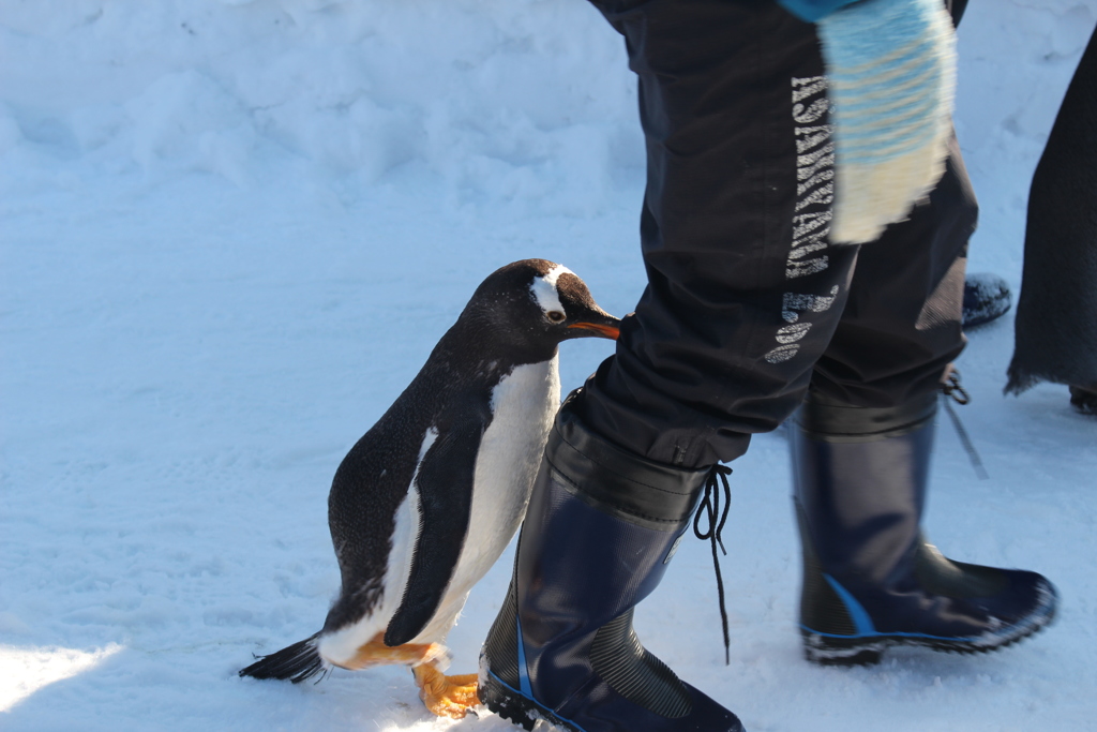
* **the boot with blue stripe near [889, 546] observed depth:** 5 feet
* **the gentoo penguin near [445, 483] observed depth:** 5 feet
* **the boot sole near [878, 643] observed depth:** 6 feet
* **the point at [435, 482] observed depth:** 5 feet
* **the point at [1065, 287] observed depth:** 7 feet
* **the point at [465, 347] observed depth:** 6 feet
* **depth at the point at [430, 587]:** 5 feet
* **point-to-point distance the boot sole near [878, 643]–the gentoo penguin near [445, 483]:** 2 feet
